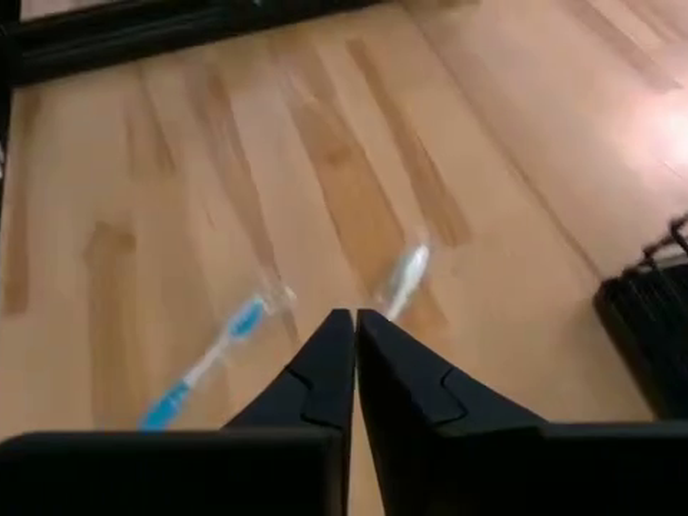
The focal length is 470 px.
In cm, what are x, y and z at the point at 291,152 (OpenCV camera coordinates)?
(-4.0, -7.9, 35.1)

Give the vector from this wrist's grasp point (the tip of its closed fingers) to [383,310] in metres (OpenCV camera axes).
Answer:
(0.019, 0.014, 0.175)

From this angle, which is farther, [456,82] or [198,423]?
[456,82]

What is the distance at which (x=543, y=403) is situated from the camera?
0.26 metres

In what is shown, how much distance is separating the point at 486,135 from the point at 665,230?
0.440 feet

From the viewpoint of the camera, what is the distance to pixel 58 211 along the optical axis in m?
0.32

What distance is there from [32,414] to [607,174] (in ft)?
1.31

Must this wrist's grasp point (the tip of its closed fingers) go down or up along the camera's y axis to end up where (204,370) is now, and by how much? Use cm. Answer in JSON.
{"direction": "down", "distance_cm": 4.7}

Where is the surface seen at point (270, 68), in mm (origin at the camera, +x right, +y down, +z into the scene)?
(-65, -165, 401)

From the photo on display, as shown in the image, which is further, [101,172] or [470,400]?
[101,172]

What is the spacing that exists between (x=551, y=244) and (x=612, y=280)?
0.141 ft

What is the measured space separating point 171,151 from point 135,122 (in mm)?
48

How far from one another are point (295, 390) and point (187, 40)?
0.43 metres

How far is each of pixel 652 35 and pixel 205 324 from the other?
44.3 cm

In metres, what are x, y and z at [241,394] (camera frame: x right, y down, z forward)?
(-0.058, 0.077, 0.259)

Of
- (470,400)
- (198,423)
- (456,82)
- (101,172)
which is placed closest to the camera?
(470,400)

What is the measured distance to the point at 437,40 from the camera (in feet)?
1.36

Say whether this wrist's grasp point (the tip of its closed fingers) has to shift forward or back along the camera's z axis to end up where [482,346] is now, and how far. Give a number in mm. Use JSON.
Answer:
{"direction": "forward", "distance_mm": 166}

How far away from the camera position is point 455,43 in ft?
1.36

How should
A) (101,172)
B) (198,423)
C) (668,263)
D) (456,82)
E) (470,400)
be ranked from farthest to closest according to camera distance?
(456,82) → (101,172) → (668,263) → (198,423) → (470,400)

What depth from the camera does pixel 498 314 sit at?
28.5cm

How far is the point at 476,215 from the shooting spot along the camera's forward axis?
1.054ft

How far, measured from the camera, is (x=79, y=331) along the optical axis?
277mm

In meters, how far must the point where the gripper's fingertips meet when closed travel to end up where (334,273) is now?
0.19

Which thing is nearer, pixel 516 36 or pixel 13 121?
pixel 13 121

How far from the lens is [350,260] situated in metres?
0.30

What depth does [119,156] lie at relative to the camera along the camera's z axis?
13.75 inches
